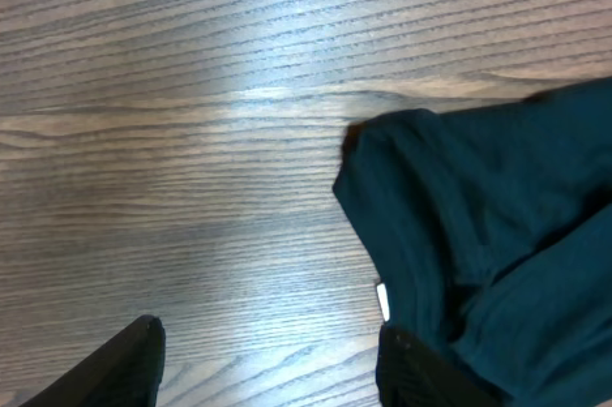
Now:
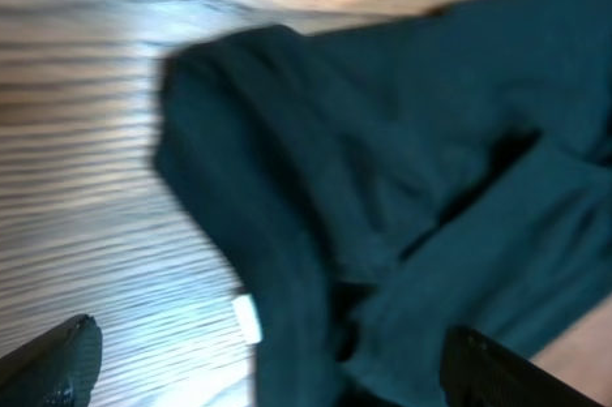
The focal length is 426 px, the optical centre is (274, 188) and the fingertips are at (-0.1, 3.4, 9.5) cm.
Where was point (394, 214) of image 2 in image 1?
[498, 238]
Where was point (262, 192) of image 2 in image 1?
[403, 215]
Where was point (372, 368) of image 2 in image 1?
[474, 352]
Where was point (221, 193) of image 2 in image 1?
[376, 213]
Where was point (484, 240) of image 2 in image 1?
[575, 270]
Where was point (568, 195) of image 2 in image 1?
out of view
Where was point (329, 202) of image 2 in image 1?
[448, 226]
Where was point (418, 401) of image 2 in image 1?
[511, 384]
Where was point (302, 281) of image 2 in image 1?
[425, 279]
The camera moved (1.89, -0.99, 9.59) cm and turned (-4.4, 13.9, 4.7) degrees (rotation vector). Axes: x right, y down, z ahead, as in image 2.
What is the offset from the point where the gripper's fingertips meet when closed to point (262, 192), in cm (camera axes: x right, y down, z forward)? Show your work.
Same point in image 1: (403, 215)
Lens distortion: small
Without the rotation = (403, 215) rotated by (4.4, -13.9, -4.7) degrees = (296, 176)
Disparity in x = 296 - 262 = 34 px
Pixels from centre = 296 - 274 = 22 px
Depth = (focal length × move right - pixels from centre × move ahead) / disparity = (426 × 1.89 - 22 × 9.59) / 34 = (805.14 - 210.98) / 34 = 594.16 / 34 = 17.5 cm
Right of the camera = (x - centre x) × depth / focal length = (262 - 274) × 17.5 / 426 = -0.5 cm
Down from the camera = (y - centre y) × depth / focal length = (192 - 188) × 17.5 / 426 = 0.2 cm
From the fingertips = (right, down, depth) - fingertips = (-0.5, 0.2, 17.5) - (-0.1, 3.4, 9.5) = (-0.4, -3.2, 8.0) cm
Between the fingers? no
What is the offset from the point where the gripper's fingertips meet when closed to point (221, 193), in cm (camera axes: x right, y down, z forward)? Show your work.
Same point in image 1: (376, 213)
Lens distortion: small
Without the rotation = (376, 213) rotated by (4.4, -13.9, -4.7) degrees = (271, 176)
Disparity in x = 271 - 221 = 50 px
Pixels from centre = 271 - 274 = -3 px
Depth = (focal length × move right - pixels from centre × move ahead) / disparity = (426 × 1.89 - (-3) × 9.59) / 50 = (805.14 - (-28.77)) / 50 = 833.91 / 50 = 16.7 cm
Right of the camera = (x - centre x) × depth / focal length = (221 - 274) × 16.7 / 426 = -2.1 cm
Down from the camera = (y - centre y) × depth / focal length = (193 - 188) × 16.7 / 426 = 0.2 cm
From the fingertips = (right, down, depth) - fingertips = (-2.1, 0.2, 16.7) - (-0.1, 3.4, 9.5) = (-2.0, -3.2, 7.2) cm
Between the fingers? no
